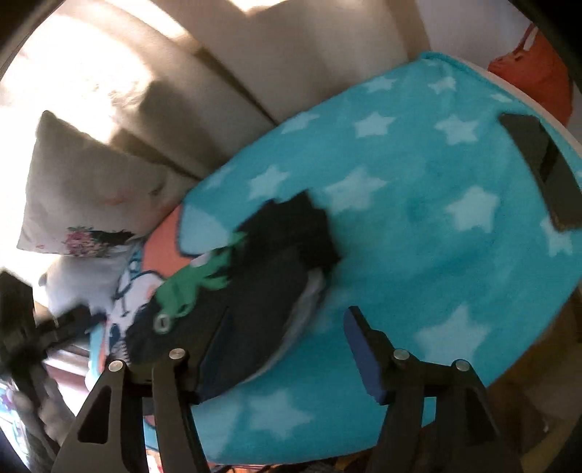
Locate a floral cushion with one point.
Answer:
[84, 203]

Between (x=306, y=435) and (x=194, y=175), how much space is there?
1.319 ft

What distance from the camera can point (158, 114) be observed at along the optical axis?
0.241 meters

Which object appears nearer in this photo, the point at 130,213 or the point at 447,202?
the point at 447,202

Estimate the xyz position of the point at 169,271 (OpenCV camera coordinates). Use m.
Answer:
(-0.180, 0.034, 0.304)

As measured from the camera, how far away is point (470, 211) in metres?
0.141

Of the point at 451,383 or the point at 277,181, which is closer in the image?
the point at 451,383

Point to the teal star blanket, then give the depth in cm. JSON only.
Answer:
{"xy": [418, 218], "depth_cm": 16.5}

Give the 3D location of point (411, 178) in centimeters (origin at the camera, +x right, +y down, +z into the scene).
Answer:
(11.7, -6.8, 18.1)

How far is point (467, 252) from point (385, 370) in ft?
0.434

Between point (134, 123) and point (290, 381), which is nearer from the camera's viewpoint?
point (290, 381)

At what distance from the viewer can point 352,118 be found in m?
0.248

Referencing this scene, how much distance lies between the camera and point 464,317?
0.387 ft

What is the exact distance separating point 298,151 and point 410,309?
0.223 m

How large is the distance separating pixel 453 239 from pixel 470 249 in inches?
0.68

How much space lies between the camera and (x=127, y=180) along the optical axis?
0.255 meters

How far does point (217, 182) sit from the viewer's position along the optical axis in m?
0.326

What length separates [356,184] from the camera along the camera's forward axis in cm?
20.7

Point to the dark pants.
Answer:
(262, 291)

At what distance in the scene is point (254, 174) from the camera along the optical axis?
0.950ft
